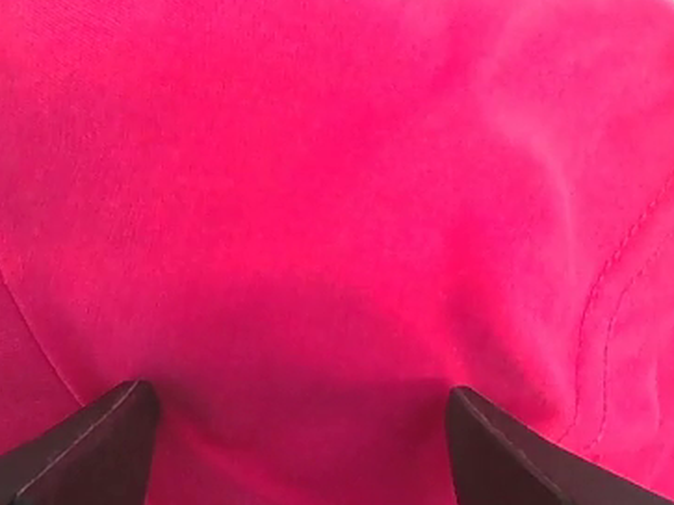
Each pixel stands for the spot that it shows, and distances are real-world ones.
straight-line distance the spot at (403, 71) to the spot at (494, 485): 8.0 cm
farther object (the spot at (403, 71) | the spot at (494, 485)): The spot at (403, 71)
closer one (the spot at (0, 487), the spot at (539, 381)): The spot at (0, 487)
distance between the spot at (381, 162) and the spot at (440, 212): 1.6 cm
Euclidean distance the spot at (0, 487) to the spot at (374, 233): 8.5 cm
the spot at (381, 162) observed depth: 14.7 cm
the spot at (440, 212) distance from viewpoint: 14.9 cm
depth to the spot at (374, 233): 14.8 cm
